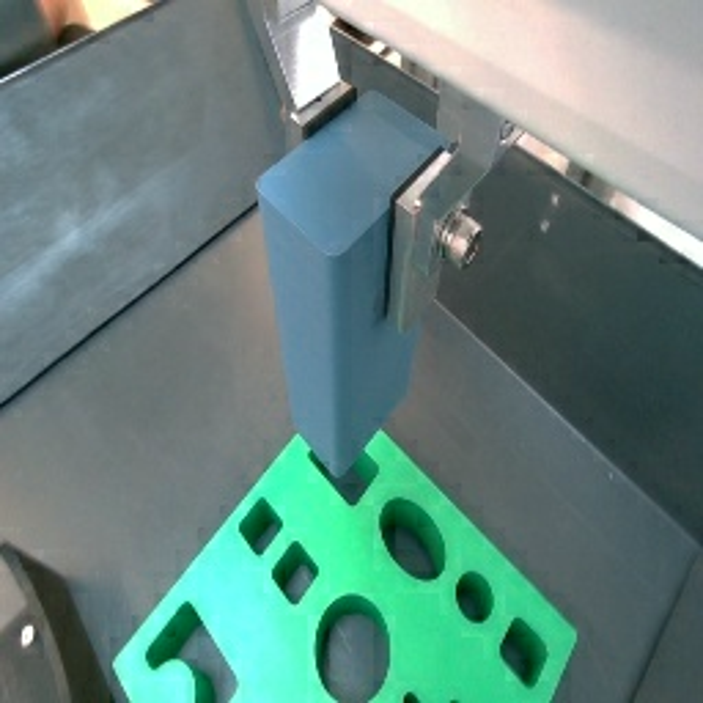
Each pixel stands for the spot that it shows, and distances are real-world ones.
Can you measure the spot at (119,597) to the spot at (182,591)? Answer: 8.9 cm
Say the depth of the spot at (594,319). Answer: 35.3 cm
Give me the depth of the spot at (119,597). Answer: 36.2 cm
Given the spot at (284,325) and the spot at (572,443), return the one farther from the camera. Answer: the spot at (572,443)
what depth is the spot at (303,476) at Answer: 35.2 cm
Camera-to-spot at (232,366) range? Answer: 46.1 cm
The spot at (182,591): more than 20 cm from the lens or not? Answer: yes
